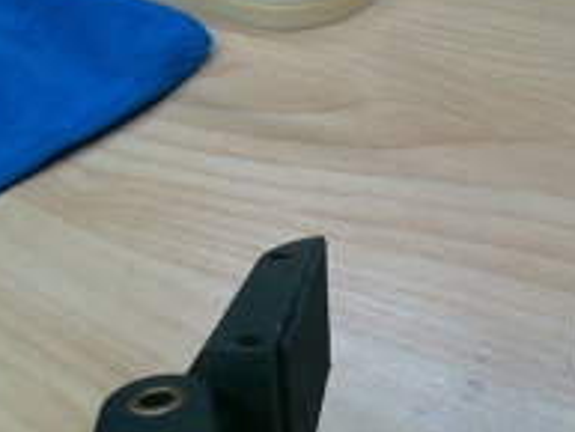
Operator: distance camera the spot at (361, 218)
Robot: 18 centimeters
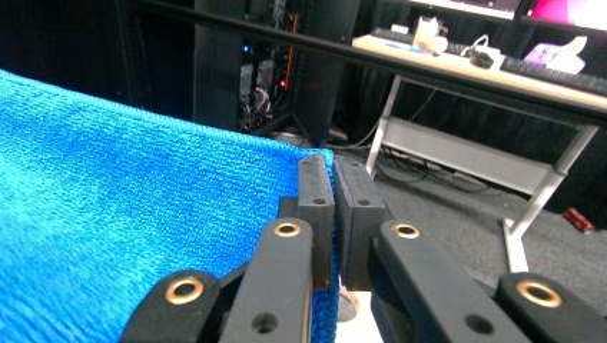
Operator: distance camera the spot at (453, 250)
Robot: 135 centimeters
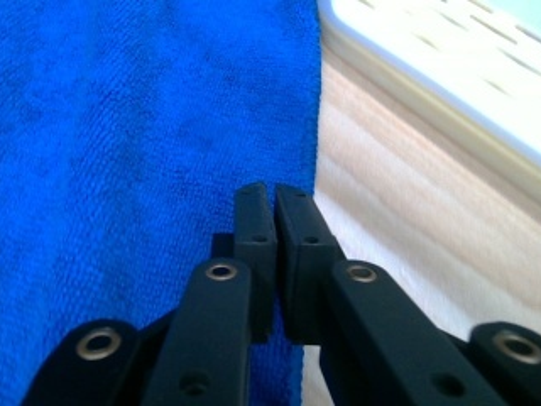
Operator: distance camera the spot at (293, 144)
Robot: 12 centimeters
